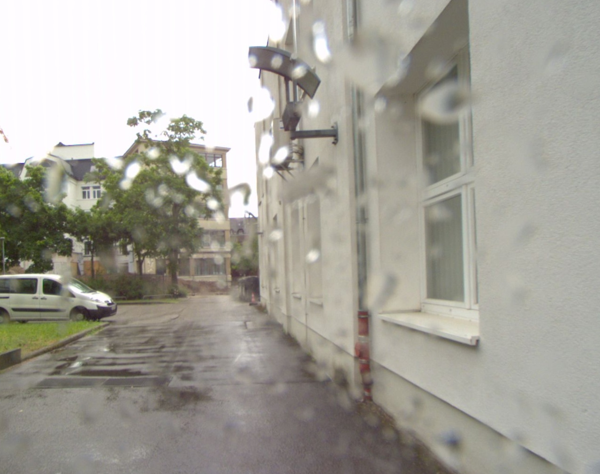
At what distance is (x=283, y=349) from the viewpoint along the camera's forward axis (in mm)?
9275

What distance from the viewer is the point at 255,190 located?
69.2 feet

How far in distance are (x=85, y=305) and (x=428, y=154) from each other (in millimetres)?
12793

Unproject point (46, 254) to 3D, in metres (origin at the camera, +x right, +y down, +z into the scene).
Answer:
(-17.54, 1.08, 26.81)

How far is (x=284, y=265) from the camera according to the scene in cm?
1042

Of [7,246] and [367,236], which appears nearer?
[367,236]

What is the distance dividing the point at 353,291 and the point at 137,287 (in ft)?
90.9

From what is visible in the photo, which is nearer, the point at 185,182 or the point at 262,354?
the point at 262,354

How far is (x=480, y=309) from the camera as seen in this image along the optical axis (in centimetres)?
281

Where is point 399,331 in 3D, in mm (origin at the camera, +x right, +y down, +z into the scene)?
(972, 976, 4606)

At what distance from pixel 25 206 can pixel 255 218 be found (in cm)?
2059

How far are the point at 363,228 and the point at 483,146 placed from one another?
2277 mm

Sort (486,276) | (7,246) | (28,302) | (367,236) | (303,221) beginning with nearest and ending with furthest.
(486,276)
(367,236)
(303,221)
(28,302)
(7,246)

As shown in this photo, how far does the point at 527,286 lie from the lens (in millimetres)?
2452

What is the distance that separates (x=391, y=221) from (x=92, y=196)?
212 ft

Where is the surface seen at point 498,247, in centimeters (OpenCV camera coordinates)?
(106, 7, 268)

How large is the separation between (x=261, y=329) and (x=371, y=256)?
8.20m

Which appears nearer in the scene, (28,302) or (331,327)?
(331,327)

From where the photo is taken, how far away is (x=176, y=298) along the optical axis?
92.3 feet

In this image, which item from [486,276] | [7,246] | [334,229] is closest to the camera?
[486,276]

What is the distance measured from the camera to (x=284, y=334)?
35.1 feet

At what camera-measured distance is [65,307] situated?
13538 mm

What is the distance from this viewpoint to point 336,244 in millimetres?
5830
